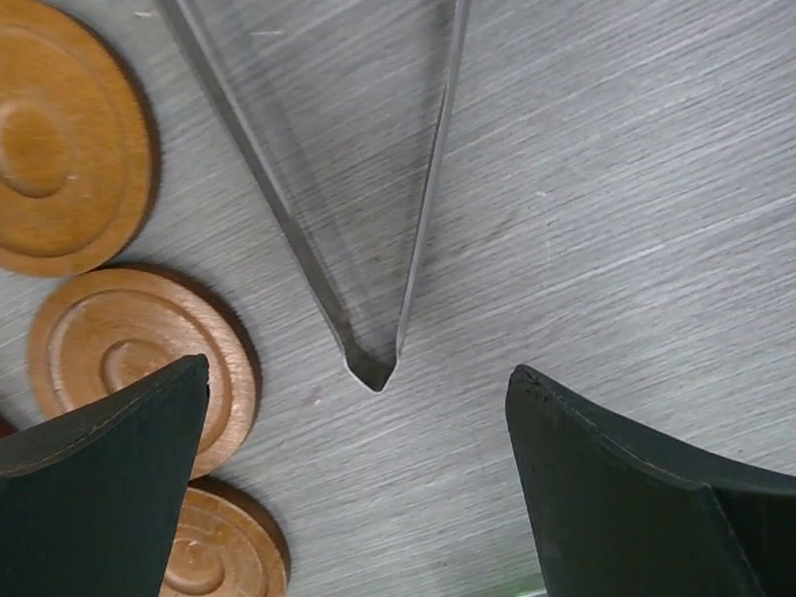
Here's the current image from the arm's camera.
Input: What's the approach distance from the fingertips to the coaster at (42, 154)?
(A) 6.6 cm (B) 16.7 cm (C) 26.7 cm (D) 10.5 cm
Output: (D) 10.5 cm
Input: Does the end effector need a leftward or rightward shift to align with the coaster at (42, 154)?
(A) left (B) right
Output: (A) left
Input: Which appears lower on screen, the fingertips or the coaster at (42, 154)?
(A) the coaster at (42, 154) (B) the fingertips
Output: (B) the fingertips
